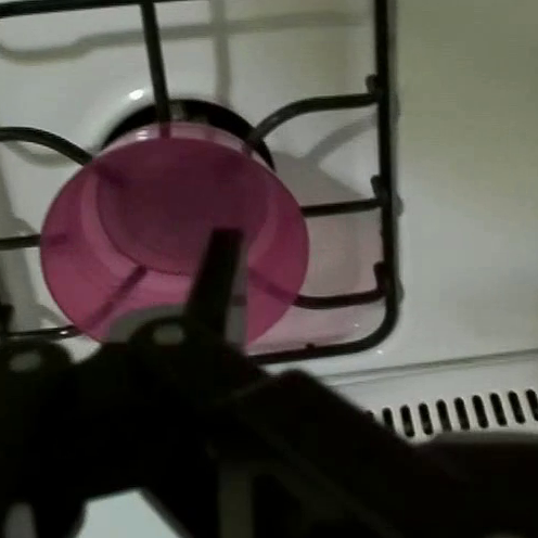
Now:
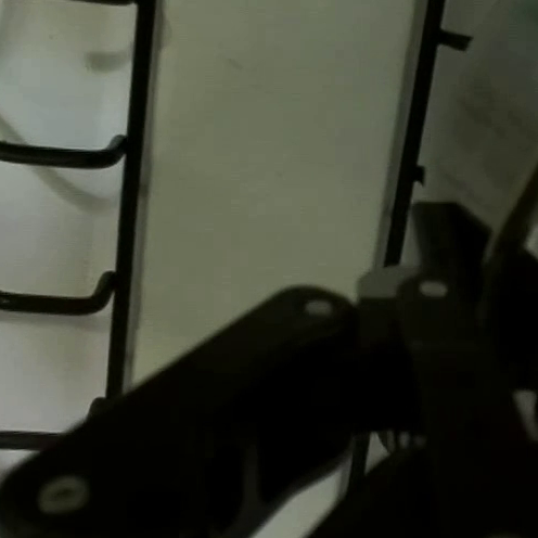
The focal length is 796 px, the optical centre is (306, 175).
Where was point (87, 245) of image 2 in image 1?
out of view
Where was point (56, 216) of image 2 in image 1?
out of view
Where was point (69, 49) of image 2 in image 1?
out of view
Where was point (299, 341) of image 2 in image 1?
on the gripper
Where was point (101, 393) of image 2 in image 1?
[366, 81]
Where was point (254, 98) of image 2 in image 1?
out of view
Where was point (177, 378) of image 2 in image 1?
on the gripper
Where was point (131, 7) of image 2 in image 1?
out of view
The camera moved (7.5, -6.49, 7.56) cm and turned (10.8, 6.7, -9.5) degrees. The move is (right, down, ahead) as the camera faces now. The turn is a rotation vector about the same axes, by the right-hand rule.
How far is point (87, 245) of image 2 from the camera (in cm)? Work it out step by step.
In image 1: out of view, so can't triangulate
Depth by eye ≈ 33.8 cm
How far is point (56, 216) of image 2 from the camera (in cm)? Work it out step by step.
In image 1: out of view, so can't triangulate
Depth by eye ≈ 33.2 cm
